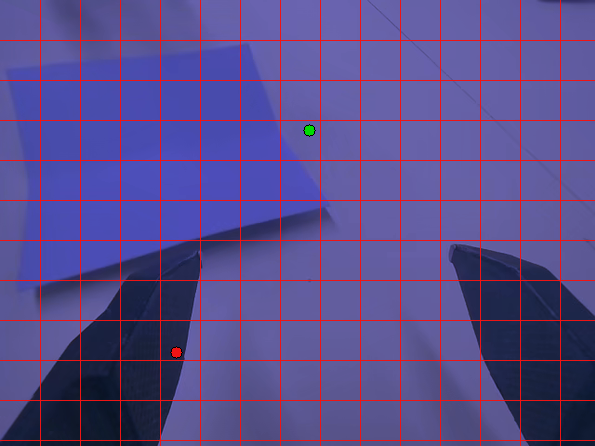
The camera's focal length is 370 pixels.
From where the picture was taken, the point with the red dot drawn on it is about 7.9 cm away.
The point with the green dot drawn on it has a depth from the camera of 23.1 cm.
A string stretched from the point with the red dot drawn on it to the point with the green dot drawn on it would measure 17.8 cm.
